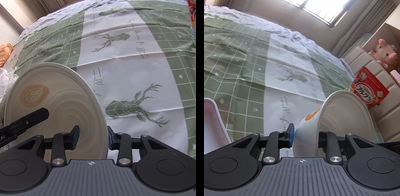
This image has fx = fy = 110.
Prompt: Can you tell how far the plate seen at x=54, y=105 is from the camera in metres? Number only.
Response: 0.150

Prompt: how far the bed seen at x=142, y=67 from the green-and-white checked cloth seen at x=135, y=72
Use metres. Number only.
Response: 0.029

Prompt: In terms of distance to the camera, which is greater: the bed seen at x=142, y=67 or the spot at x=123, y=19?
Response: spot at x=123, y=19

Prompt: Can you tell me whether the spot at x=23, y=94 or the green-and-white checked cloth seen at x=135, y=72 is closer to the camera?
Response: spot at x=23, y=94

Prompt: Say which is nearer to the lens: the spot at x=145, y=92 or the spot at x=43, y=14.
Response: spot at x=145, y=92

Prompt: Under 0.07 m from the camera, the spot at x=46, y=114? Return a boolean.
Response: false

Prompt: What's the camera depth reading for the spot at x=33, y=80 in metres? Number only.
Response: 0.126

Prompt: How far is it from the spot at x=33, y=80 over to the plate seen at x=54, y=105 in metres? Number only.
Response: 0.046

